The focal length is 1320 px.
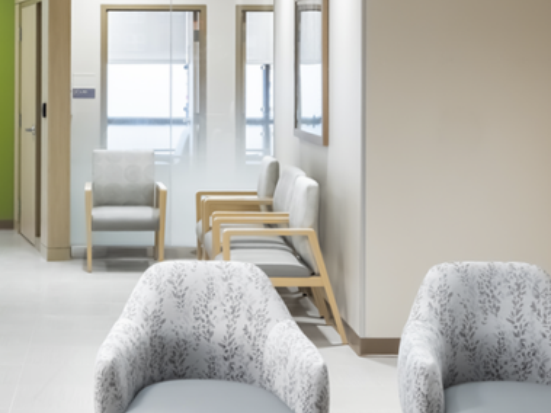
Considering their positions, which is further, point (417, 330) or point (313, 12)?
point (313, 12)

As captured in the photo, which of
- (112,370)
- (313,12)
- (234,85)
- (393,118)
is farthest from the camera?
(234,85)

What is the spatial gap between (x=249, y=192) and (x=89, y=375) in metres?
4.26

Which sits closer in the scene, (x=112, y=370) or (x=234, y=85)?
(x=112, y=370)

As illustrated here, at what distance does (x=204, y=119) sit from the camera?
38.4 ft

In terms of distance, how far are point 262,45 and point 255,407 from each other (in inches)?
300

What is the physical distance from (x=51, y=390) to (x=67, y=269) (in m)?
4.68

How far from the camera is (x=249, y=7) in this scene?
11.6 metres

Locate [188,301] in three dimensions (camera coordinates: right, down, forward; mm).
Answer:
(-322, 350, 4847)

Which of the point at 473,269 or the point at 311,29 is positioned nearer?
the point at 473,269

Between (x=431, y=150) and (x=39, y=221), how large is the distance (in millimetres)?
5802

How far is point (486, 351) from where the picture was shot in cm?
490

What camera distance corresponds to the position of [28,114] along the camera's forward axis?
42.8 feet

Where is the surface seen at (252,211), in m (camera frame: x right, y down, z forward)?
(-0.19, 0.04, 10.57)

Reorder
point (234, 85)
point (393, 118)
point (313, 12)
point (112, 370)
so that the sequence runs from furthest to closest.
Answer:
point (234, 85), point (313, 12), point (393, 118), point (112, 370)

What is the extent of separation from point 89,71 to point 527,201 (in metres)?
5.20

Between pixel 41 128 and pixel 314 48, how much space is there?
13.7 ft

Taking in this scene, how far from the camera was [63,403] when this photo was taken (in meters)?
6.29

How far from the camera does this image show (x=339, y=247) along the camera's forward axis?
8.40 m

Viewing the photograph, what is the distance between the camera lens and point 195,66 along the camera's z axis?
1173cm

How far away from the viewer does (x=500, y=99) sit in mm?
7641

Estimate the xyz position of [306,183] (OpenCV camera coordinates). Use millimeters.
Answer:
(193, -146, 8677)

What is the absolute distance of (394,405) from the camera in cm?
644
